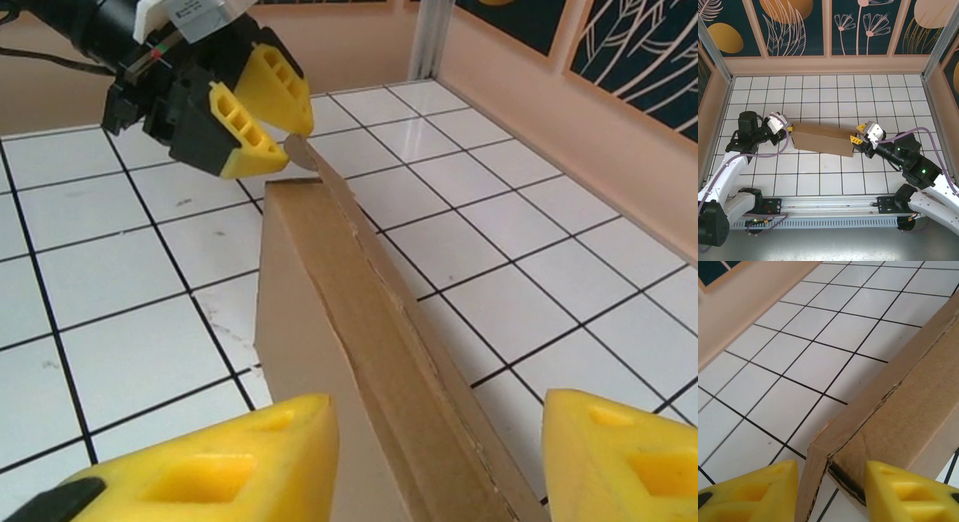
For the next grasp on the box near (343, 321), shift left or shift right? Left.
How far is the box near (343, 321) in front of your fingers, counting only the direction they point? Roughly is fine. ~6 in.
